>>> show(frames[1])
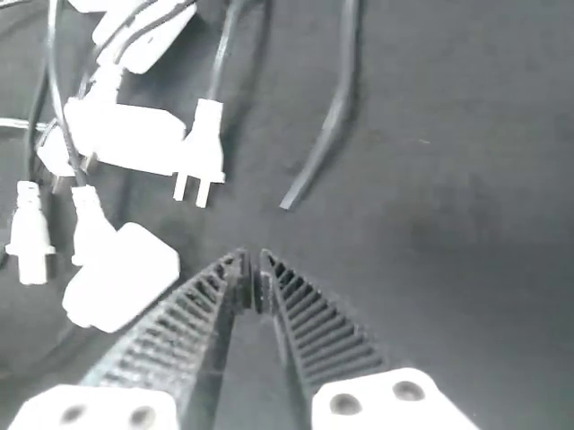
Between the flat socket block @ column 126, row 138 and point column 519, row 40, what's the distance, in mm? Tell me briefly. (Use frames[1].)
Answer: About 193 mm, straight-line.
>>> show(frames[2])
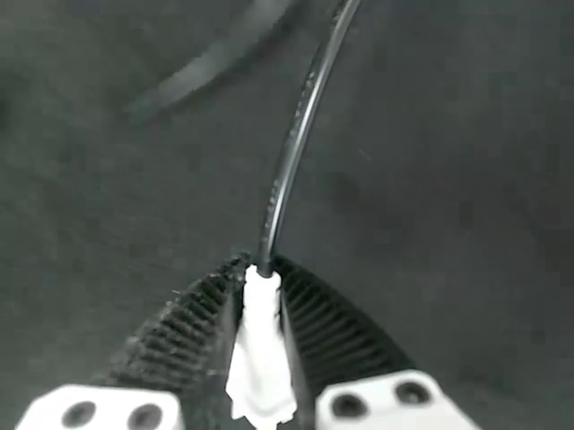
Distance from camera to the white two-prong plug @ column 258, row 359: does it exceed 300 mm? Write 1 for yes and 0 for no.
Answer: 0
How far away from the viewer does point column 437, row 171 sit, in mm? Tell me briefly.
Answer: Estimated at 171 mm.
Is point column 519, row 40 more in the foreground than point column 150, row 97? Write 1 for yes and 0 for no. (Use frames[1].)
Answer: 1
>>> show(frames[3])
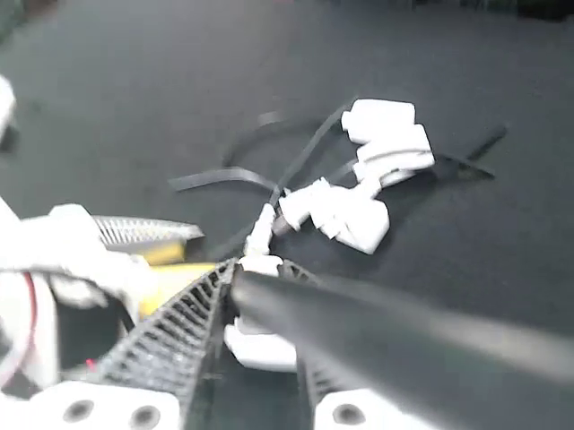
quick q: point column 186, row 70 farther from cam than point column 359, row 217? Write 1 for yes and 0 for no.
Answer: 1
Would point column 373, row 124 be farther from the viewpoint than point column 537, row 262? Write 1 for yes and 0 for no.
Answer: 1
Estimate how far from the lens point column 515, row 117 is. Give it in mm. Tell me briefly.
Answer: Somewhere near 301 mm.
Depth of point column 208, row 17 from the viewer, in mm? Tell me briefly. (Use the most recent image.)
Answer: 458 mm or so.
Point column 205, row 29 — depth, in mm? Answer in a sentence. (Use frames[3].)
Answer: It's about 447 mm away.
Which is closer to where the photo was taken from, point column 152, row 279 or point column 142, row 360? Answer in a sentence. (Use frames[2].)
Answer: Pretty sure it's point column 142, row 360.
